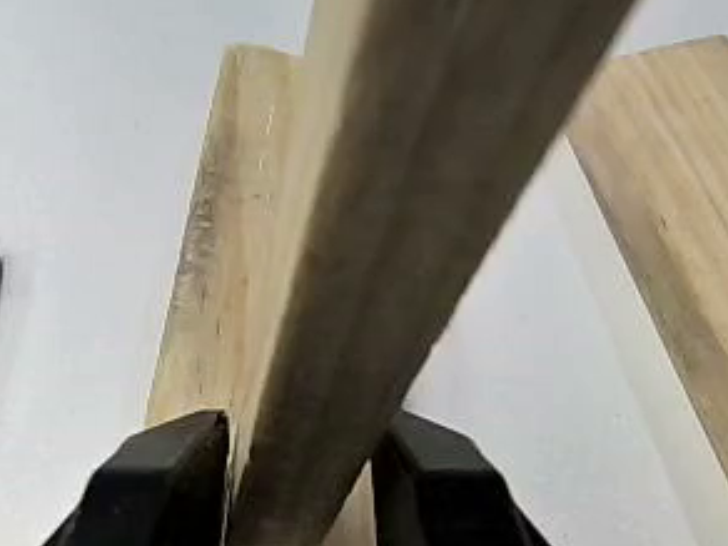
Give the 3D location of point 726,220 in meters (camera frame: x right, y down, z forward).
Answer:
(0.072, -0.010, 0.160)

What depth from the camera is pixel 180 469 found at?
72mm

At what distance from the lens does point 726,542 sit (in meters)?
0.134

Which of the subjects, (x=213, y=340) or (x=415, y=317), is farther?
(x=213, y=340)

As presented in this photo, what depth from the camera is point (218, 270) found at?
15.0 cm

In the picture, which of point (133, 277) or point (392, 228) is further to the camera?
point (133, 277)

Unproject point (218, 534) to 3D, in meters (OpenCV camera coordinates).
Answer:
(-0.017, 0.031, 0.086)

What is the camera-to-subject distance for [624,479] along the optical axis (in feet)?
0.464

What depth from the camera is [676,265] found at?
6.06 inches

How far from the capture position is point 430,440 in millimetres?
81

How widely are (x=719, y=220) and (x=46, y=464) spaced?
141 millimetres

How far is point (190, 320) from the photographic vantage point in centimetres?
14.2

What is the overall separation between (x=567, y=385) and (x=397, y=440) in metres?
0.085

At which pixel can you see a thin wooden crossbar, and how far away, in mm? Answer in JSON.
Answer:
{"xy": [494, 41], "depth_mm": 40}

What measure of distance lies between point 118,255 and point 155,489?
0.116 m

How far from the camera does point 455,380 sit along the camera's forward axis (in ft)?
0.506

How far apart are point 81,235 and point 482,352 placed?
0.098 meters

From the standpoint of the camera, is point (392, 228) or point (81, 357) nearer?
point (392, 228)
